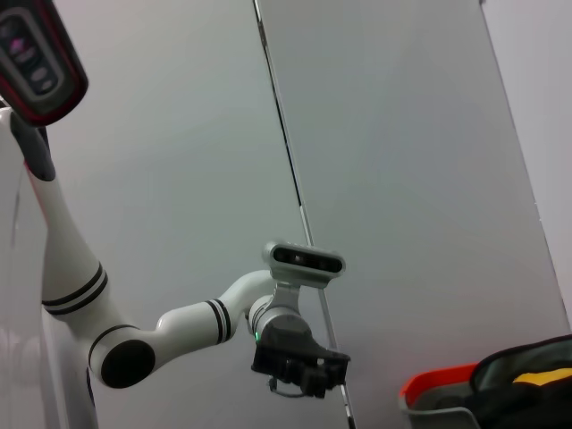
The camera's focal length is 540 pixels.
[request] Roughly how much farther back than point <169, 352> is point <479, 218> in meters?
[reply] 0.293 metres
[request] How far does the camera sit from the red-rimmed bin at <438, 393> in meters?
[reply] 0.826 metres
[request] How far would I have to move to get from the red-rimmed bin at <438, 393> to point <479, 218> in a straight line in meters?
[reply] 0.300 metres
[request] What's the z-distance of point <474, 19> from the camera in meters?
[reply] 0.975 metres
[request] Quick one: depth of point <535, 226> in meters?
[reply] 0.937 metres
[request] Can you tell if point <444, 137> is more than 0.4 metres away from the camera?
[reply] Yes
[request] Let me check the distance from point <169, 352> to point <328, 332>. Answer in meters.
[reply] 0.314 metres
